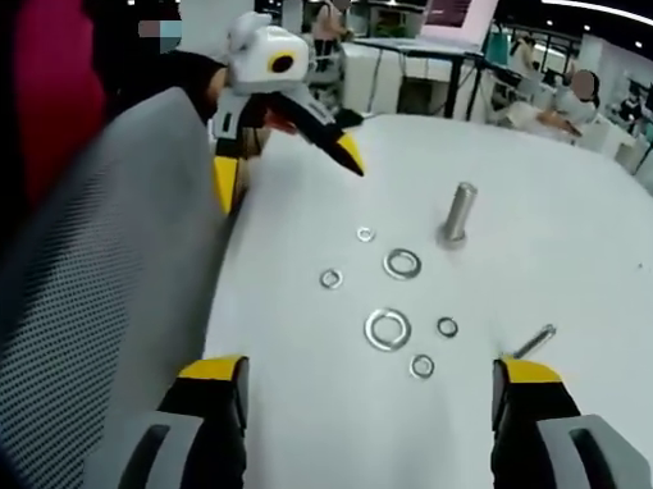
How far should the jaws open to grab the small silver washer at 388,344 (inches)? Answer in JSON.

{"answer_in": 1.4}

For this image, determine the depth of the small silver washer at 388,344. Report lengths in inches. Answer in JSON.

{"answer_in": 7.7}

